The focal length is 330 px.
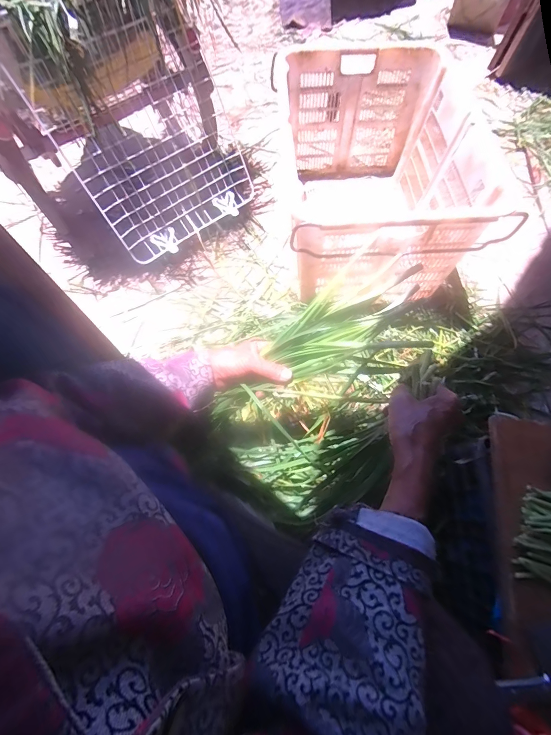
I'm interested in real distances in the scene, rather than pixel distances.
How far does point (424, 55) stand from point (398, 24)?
1.310m

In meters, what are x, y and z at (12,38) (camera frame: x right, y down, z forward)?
(-0.506, -0.630, 0.642)

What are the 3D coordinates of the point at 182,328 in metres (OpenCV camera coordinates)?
(-0.279, -0.117, 1.011)

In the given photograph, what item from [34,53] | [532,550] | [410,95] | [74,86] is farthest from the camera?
[410,95]

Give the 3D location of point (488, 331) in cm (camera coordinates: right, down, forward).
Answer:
(62.9, -10.5, 98.9)

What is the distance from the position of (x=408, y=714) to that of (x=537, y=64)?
223.8 cm

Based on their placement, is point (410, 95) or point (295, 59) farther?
point (410, 95)

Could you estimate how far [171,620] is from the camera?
0.663 feet

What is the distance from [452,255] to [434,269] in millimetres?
55

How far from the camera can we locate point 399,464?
33.4cm

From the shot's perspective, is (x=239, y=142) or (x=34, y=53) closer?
(x=34, y=53)

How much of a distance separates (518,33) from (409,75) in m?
0.891

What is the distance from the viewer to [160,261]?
1100 millimetres

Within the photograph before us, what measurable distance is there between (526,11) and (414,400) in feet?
6.681

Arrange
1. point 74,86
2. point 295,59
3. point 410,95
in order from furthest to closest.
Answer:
point 410,95 → point 295,59 → point 74,86

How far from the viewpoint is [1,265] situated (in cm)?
31.6

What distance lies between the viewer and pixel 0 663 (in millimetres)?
129

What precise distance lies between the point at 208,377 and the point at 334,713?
340mm

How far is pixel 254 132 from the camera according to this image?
4.590ft

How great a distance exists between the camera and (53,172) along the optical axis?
1.230 metres

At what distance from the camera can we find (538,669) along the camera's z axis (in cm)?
44.6

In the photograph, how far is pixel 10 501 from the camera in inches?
7.08
